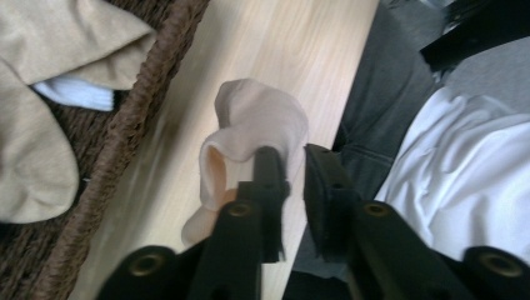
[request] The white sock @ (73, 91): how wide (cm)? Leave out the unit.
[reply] 2.0
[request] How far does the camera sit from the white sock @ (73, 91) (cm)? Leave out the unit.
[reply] 18.9
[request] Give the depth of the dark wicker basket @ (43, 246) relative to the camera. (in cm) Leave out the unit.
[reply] 19.1
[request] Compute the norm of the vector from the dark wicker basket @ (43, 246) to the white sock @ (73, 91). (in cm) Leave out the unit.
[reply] 11.2
